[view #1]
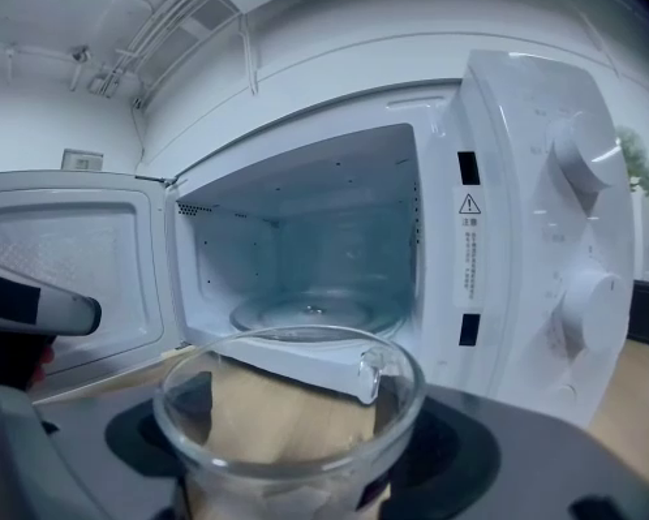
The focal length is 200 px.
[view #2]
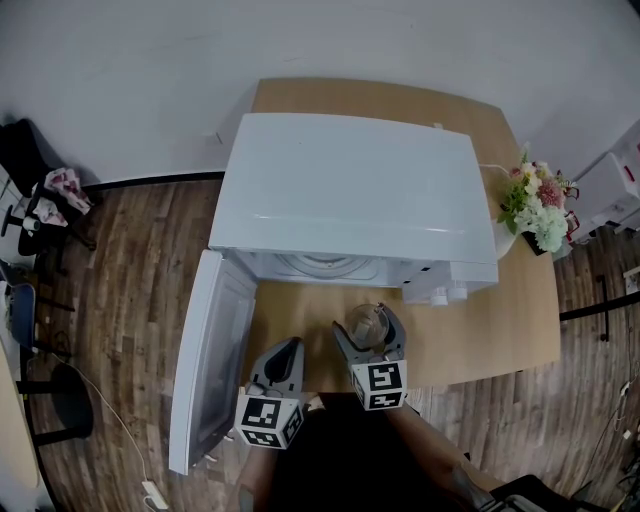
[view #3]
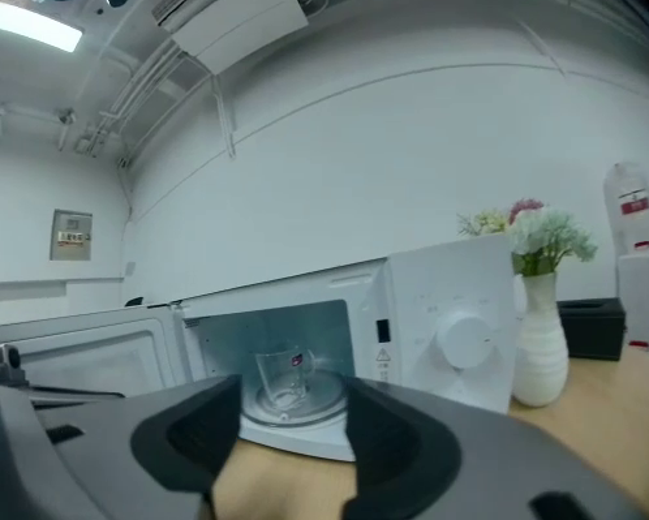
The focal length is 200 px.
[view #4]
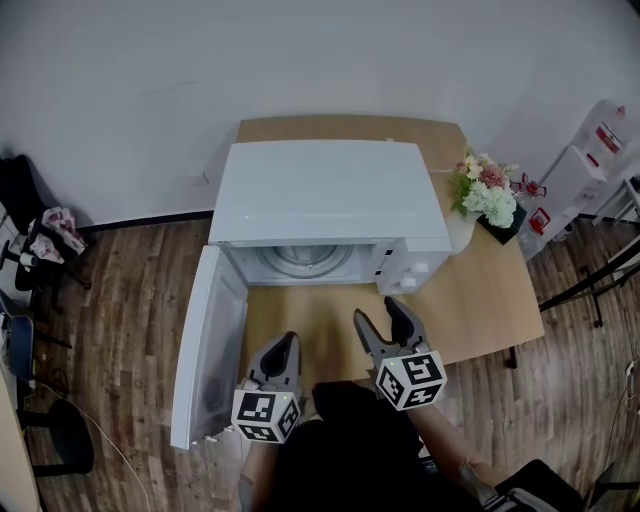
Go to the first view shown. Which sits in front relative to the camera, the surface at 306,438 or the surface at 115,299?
The surface at 306,438

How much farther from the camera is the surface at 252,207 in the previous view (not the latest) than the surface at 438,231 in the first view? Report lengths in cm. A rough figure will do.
108 centimetres

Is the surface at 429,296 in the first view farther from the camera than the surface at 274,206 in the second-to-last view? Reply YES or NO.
NO

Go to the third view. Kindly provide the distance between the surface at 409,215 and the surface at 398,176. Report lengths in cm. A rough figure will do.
21 centimetres

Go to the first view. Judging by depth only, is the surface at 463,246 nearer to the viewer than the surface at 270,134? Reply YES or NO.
YES

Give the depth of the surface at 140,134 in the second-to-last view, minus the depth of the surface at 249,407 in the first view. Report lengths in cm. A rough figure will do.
145 centimetres

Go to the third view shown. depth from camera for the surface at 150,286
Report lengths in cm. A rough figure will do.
147 centimetres

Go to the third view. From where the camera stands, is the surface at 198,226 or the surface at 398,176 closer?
The surface at 398,176

